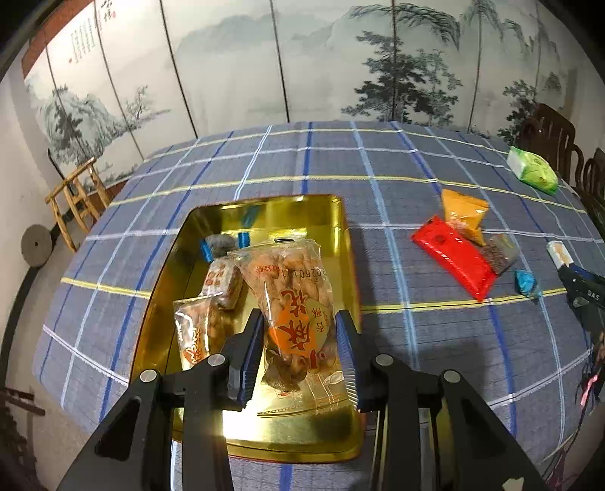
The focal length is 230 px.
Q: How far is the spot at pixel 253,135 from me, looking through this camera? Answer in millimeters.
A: 508 mm
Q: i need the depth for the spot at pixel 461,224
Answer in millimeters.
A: 232 mm
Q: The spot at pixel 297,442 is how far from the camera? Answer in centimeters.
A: 13.9 cm
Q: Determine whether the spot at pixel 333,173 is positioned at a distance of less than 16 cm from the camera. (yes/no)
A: No
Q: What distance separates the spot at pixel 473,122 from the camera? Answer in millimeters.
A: 845 mm
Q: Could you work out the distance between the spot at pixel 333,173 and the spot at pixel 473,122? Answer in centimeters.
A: 117.4 cm
